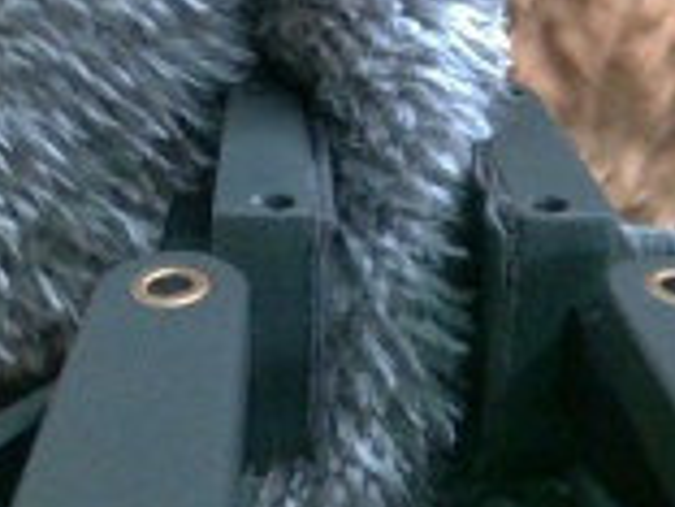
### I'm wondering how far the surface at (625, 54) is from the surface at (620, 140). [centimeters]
1.1 centimeters

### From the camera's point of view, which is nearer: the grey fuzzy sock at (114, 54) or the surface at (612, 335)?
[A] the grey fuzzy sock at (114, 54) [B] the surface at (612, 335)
[B]

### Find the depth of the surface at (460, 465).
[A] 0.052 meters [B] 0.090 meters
[B]

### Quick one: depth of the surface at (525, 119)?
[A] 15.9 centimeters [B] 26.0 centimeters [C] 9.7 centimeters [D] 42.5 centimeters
[C]

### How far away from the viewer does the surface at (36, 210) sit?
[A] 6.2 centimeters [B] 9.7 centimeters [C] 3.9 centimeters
[B]

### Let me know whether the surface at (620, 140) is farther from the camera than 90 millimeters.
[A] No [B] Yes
[B]

